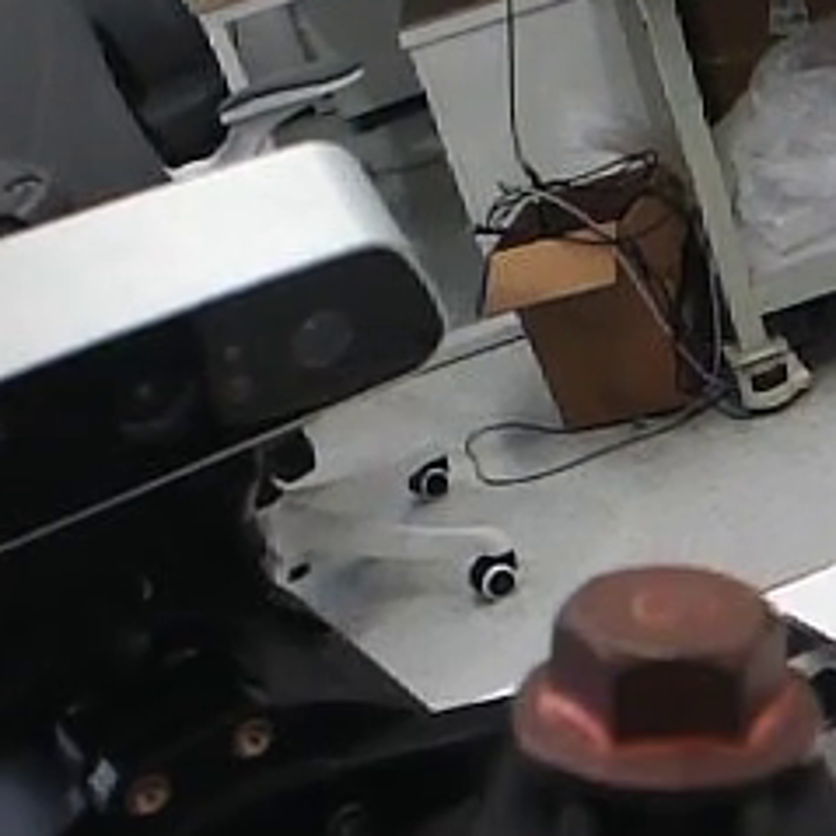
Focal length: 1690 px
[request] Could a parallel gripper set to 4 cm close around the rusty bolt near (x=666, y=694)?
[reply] Yes
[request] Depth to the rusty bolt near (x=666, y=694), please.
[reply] 10.6 cm
